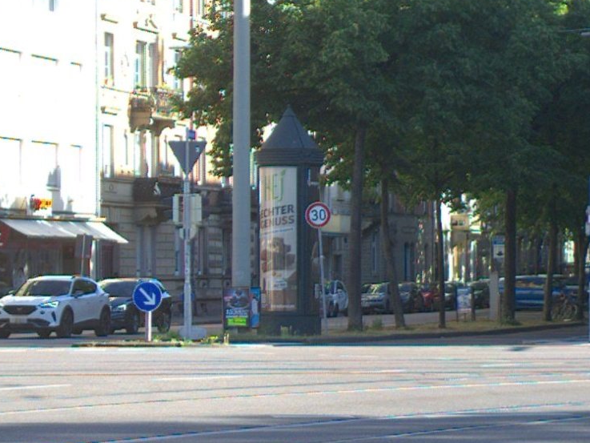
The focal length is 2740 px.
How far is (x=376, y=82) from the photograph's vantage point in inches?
2702

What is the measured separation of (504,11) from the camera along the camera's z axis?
71.3 metres

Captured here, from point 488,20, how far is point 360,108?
4.00 meters

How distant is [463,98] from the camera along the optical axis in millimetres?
68608

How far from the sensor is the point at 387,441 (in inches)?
812

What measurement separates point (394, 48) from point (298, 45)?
2.87m

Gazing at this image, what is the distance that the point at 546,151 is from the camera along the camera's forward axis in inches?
3133

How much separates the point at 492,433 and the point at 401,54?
150 ft

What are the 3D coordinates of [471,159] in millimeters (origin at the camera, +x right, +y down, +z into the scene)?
(5130, -1796, 79716)

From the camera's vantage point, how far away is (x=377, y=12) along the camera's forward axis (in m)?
66.3

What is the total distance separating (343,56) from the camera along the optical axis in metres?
68.0

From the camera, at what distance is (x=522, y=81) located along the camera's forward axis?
74654mm

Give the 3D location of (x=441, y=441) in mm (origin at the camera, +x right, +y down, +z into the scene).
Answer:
(1103, 1651, 20691)

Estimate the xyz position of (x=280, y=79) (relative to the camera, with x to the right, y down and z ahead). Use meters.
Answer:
(-0.36, -3.52, 68.72)

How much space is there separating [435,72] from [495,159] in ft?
28.7

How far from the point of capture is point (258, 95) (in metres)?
61.7
